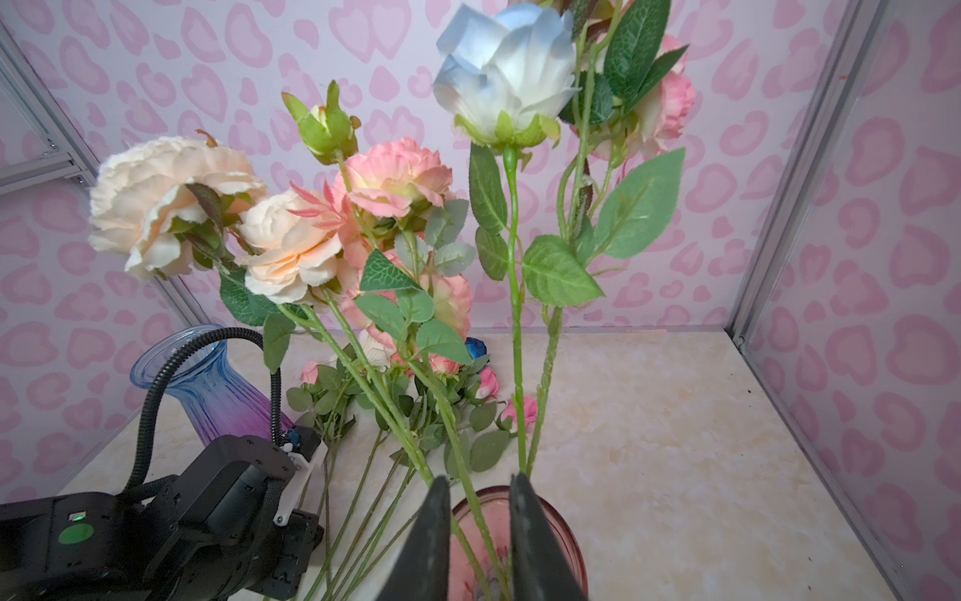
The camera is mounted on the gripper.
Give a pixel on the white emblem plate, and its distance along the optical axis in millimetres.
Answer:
I can't see the white emblem plate here.
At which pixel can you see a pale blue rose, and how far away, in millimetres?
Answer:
(504, 73), 150 millimetres
